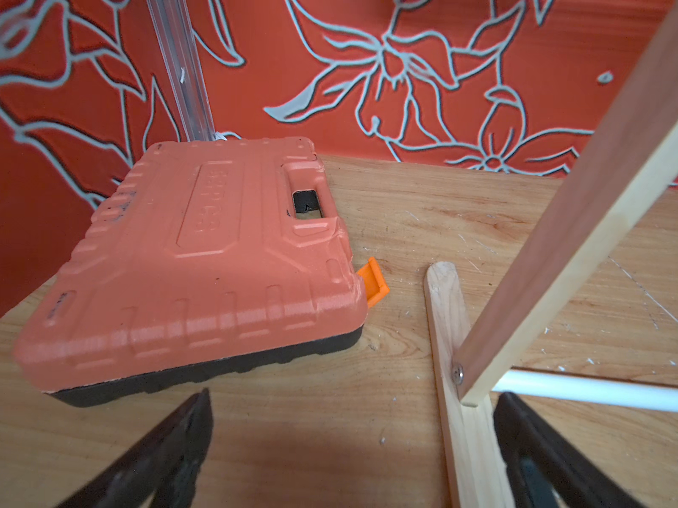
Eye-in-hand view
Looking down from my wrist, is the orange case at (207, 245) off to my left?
yes
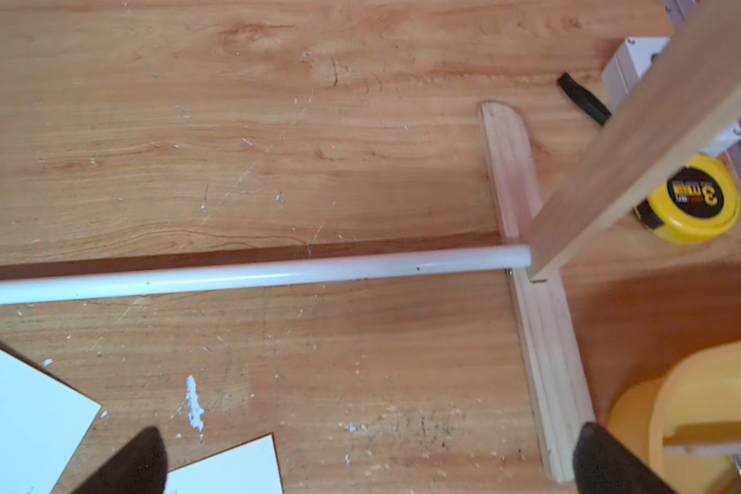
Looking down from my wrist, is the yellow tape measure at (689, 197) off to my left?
no
